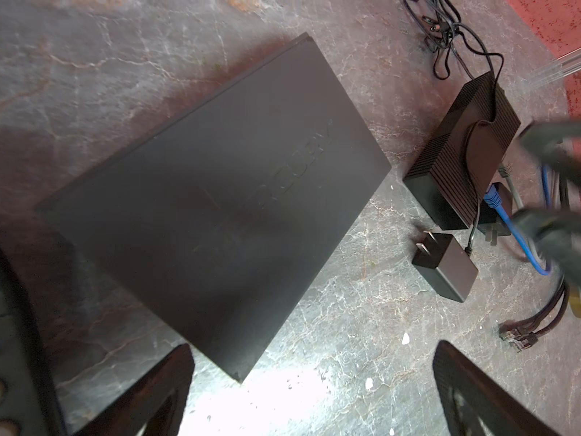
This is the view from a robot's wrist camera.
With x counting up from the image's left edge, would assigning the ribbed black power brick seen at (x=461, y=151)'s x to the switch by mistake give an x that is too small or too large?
too large
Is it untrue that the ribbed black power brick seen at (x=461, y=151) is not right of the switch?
yes
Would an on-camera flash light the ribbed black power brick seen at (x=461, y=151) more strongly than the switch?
no
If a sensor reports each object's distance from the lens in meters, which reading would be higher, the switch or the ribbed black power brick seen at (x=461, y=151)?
the ribbed black power brick
